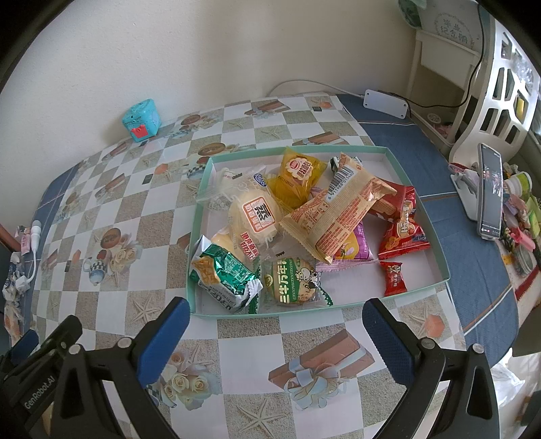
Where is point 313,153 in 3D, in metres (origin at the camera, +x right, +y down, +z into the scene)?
(0.061, -0.131, 0.299)

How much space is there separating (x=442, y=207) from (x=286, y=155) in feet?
0.89

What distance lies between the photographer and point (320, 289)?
0.20 m

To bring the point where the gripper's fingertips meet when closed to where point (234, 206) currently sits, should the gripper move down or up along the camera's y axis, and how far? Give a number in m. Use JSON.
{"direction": "up", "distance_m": 0.068}

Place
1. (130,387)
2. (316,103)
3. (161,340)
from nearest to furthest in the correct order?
(130,387) < (161,340) < (316,103)

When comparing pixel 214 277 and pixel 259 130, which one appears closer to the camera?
pixel 214 277

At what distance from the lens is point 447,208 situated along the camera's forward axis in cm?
25.9

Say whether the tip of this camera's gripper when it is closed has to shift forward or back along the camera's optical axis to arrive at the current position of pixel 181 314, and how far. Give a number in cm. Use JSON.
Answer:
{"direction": "back", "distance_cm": 3.9}

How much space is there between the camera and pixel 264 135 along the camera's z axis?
1.185ft

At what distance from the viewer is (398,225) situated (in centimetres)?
20.4

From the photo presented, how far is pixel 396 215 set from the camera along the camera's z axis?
18.4 cm

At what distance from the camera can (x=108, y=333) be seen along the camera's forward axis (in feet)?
0.63

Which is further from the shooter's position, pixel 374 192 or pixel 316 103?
pixel 316 103

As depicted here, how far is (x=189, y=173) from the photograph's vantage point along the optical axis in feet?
1.06

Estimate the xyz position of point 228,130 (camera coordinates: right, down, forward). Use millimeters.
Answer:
(-95, -222, 381)

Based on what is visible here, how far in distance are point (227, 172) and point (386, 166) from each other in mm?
256

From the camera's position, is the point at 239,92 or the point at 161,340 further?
the point at 239,92

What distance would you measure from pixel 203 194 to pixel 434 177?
15.79 inches

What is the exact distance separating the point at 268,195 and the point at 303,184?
51 mm

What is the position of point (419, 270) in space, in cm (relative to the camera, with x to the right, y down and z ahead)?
(18.0, 4.1, 21.2)

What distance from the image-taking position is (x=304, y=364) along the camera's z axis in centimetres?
17.5

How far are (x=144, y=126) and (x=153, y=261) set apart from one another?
1.199 feet

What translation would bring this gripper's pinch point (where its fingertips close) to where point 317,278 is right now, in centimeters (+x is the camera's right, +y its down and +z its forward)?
(4.1, 0.3, 7.1)

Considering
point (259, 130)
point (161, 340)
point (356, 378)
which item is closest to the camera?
point (161, 340)

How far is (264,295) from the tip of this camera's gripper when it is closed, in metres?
0.08

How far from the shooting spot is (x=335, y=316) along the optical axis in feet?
0.66

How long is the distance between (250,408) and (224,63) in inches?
24.68
